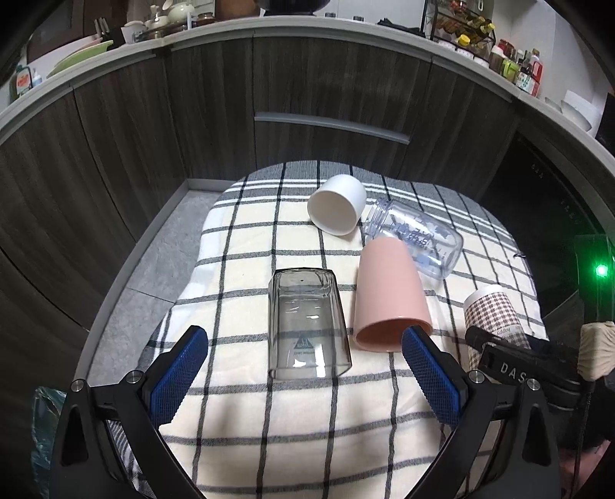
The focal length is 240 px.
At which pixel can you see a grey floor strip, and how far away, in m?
(154, 269), 0.825 m

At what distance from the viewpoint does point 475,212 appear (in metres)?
0.39

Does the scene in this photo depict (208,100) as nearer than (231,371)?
No

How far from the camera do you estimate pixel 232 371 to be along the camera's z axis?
0.20m

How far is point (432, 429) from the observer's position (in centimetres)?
16.6

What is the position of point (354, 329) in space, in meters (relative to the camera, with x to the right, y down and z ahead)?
(0.044, 0.060, 0.197)

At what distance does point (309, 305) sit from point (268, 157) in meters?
0.87

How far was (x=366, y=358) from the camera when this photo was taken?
218mm

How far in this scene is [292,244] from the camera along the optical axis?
30.1 cm

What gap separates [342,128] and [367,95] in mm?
163

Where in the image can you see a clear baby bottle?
(419, 240)

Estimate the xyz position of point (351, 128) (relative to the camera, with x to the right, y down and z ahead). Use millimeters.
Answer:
(170, -481, 752)

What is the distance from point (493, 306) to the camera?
167mm

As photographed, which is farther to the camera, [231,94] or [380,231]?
[231,94]

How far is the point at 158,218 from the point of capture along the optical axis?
90.8 centimetres

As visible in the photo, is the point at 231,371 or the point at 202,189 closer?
the point at 231,371

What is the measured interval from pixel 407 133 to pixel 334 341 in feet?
2.76

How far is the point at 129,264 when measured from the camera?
2.467ft

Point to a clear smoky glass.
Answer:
[308,326]

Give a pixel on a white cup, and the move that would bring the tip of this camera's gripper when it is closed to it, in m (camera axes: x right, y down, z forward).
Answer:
(338, 209), offset (0.042, -0.098, 0.155)

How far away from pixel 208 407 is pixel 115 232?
0.78 metres

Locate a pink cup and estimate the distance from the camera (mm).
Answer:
(388,296), 188 mm
